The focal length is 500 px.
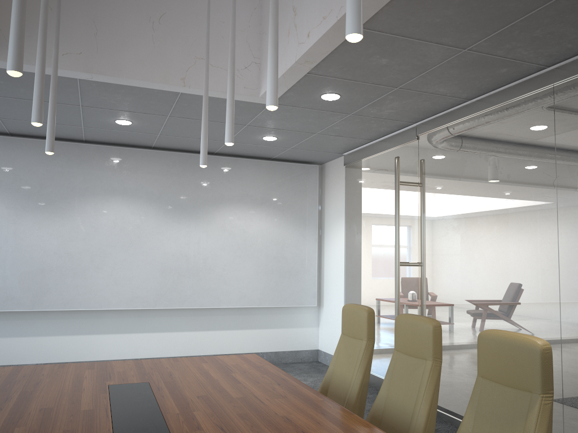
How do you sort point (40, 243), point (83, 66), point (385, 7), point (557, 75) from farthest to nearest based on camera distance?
point (40, 243), point (83, 66), point (557, 75), point (385, 7)

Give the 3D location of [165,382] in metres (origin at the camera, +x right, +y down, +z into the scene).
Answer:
(-0.85, 1.14, 3.45)

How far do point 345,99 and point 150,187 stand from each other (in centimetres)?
374

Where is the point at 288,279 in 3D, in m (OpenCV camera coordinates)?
(-0.01, 1.08, 8.50)

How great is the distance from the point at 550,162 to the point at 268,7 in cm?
315

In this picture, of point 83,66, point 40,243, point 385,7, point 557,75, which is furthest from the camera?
point 40,243

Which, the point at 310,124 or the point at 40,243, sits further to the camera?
the point at 40,243

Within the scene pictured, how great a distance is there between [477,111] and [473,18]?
1857 mm

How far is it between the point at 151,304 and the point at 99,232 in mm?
1342

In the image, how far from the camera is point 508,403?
246 cm

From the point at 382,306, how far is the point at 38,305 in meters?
4.86

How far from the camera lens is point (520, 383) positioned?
2.41m

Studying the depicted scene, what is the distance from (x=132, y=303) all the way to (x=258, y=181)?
279cm

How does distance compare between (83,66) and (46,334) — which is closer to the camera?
(83,66)

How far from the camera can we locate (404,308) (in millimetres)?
6412

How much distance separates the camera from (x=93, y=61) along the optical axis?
15.7 feet

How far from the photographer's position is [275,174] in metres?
8.57

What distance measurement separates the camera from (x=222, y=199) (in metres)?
8.20

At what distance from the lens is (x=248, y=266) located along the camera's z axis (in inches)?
325

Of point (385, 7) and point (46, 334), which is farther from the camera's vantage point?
point (46, 334)

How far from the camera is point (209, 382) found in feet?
11.4

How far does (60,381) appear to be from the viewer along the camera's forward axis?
3.43 metres

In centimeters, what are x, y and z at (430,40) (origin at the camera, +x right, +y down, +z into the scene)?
(112, -139, 396)
